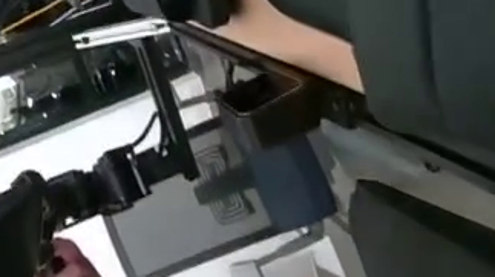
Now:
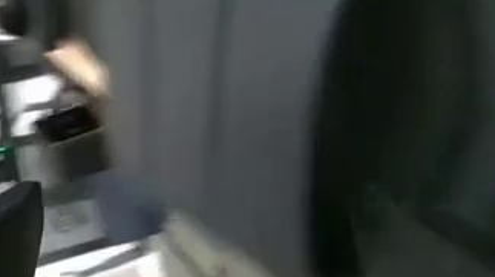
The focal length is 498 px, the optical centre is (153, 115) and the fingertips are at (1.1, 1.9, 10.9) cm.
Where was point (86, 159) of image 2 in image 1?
[281, 124]
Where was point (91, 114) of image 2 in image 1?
[273, 82]
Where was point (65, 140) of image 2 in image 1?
[255, 107]
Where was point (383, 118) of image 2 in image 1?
out of view
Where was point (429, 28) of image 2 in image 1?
out of view
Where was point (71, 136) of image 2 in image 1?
[261, 104]
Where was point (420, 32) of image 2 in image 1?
out of view
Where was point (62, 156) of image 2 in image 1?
[253, 126]
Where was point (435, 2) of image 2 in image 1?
out of view
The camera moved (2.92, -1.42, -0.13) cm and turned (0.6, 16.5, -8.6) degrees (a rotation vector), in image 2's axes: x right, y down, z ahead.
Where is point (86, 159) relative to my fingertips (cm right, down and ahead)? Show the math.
Match in image 1: (281, 124)
Lens distortion: small
With the camera's turn undone = (281, 124) rotated by (-0.6, -16.5, 8.6) degrees = (132, 137)
Disparity in x = 132 - 86 = 46 px
Pixels from centre = 132 - 153 = -21 px
Depth = (focal length × move right - pixels from centre × move ahead) / disparity = (498 × 2.92 - (-21) × (-0.13)) / 46 = (1454.16 - 2.73) / 46 = 1451.43 / 46 = 31.6 cm
Right of the camera = (x - centre x) × depth / focal length = (86 - 153) × 31.6 / 498 = -4.3 cm
Down from the camera = (y - centre y) × depth / focal length = (159 - 115) × 31.6 / 498 = 2.8 cm
Offset = (right, down, depth) - fingertips = (-4.3, 2.8, 31.6) - (1.1, 1.9, 10.9) = (-5.4, 0.9, 20.7) cm
Between the fingers? no
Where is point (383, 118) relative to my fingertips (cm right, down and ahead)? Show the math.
Match in image 1: out of view, so can't triangulate
Depth by eye ≈ 10.0 cm
Right of the camera = (x - centre x) × depth / focal length = (383 - 153) × 10.0 / 498 = 4.6 cm
Down from the camera = (y - centre y) × depth / focal length = (118 - 115) × 10.0 / 498 = 0.1 cm
Offset = (right, down, depth) - fingertips = (4.6, 0.1, 10.0) - (1.1, 1.9, 10.9) = (3.5, -1.8, -0.9) cm
Between the fingers? no
